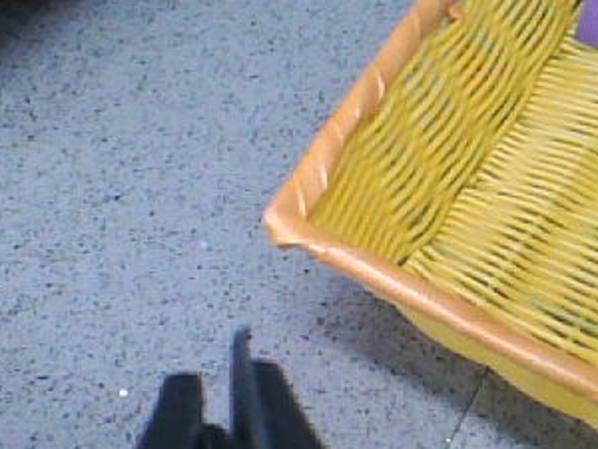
[request] Work out whether point (88, 128) or point (389, 70) is the more distant one.
[reply] Point (88, 128)
[request] Does the gap between the lens and point (411, 94) exceed 30in? (yes/no)
[reply] No
[request] What distance is point (0, 14) from the camera at, in inches?
[reply] 18.8in
[request] Point (475, 110) — depth, in inches?
[reply] 16.2in
[request] distance from point (88, 128) to point (563, 282), in inches?
[reply] 8.3in
[request] How far is it from point (0, 14) over to point (411, 94), in inches?
[reply] 8.8in
[request] Let me know the depth of point (563, 282). [inches]
[reply] 15.0in
